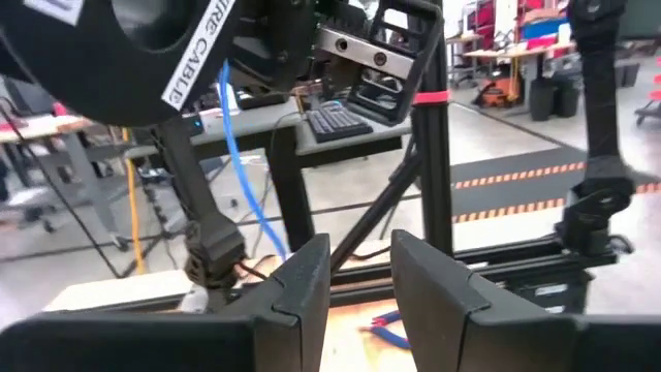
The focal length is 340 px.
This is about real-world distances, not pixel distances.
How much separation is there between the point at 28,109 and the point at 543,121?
189.36 inches

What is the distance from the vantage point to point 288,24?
152 millimetres

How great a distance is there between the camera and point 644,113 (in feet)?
9.99

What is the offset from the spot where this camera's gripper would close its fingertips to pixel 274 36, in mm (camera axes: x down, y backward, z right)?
(-89, -44, -37)

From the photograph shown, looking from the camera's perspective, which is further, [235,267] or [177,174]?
[235,267]

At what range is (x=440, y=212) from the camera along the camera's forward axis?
47.5cm

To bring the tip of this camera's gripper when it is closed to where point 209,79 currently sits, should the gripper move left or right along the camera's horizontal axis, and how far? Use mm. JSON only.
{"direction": "left", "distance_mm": 49}

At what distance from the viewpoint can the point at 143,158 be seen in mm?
864

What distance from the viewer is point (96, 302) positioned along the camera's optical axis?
0.65 m

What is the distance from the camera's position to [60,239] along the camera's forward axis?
2.85m

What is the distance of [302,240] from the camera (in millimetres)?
987

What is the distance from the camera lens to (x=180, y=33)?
0.09 metres

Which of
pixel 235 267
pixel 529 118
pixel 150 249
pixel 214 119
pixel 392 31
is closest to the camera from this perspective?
pixel 392 31

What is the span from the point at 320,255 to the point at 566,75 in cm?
435.8

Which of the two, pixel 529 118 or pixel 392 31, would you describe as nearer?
pixel 392 31

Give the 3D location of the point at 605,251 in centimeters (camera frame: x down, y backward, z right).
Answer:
(9.7, -51.2, 42.2)

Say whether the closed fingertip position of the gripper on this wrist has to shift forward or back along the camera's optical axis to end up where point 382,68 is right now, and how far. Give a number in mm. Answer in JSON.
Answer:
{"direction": "forward", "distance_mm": 53}

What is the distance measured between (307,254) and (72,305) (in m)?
0.79

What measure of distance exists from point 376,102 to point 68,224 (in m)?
3.90

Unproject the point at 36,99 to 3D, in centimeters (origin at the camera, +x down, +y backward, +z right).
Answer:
(-71.5, -264.6, -236.9)

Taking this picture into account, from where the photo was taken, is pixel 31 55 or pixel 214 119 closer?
pixel 31 55

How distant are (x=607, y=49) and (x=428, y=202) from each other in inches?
12.24

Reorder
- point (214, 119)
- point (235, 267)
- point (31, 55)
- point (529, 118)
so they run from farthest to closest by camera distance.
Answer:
point (529, 118) > point (214, 119) > point (235, 267) > point (31, 55)

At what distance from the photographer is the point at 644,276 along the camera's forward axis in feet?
4.79

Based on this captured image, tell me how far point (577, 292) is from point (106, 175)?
10.725ft

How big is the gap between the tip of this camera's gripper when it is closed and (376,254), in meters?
0.55

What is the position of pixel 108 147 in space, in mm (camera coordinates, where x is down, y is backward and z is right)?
(-324, -2571, -1737)
